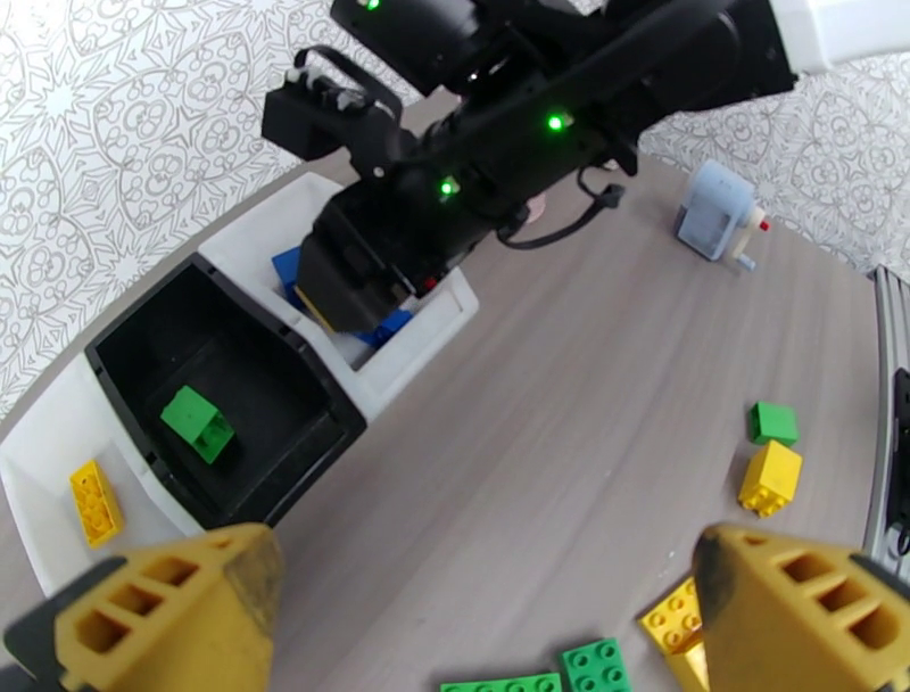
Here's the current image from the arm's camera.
1. Would pulling the small yellow studded plastic brick at column 92, row 493 to the left bring it closer to the centre of the photo?
no
2. Of the green lego at column 191, row 417 and the green brick at column 772, row 421, how many sit further left in the photo than the green brick at column 772, row 421: none or one?
one
3. Turn the picture a quarter turn counterclockwise: would the green brick at column 772, row 421 be below or above the small yellow studded plastic brick at column 92, row 493?
above
4. To shove the green lego at column 191, row 417 toward the middle of the image, which side of it do you press on, right or left?
left
